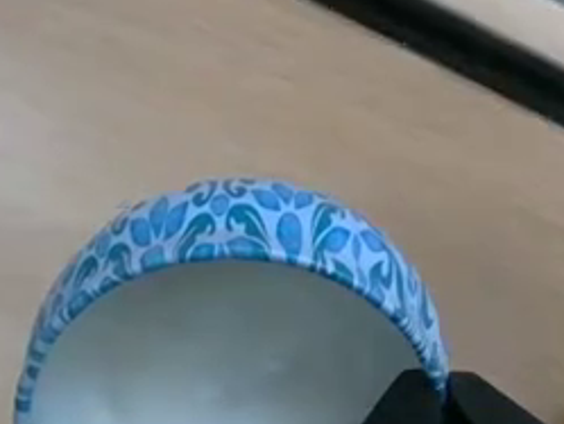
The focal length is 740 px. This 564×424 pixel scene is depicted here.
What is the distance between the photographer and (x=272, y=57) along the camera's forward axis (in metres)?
0.142

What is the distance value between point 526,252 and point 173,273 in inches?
2.71

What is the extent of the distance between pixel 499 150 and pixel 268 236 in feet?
0.196

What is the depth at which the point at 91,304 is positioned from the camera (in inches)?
3.96

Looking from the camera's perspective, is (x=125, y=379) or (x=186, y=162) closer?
(x=125, y=379)

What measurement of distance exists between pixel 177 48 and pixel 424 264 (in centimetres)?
6.2

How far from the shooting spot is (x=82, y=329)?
108 mm

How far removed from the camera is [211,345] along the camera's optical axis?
110 millimetres

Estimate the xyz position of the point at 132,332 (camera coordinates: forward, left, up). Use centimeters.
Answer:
(10.9, 2.1, -1.8)

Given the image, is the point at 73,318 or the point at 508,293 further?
the point at 508,293

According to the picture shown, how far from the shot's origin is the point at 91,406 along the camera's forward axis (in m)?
0.112

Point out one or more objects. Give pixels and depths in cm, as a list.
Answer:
- blue patterned candle tin [218,397]: 11.2 cm

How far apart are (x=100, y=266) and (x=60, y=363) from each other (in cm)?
1.8

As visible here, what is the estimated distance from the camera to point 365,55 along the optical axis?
14.0cm

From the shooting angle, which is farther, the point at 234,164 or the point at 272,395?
the point at 234,164

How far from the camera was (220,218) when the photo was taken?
0.327 feet

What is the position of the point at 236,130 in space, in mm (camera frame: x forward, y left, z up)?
(143, 8, 15)

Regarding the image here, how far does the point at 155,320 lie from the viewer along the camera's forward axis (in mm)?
109
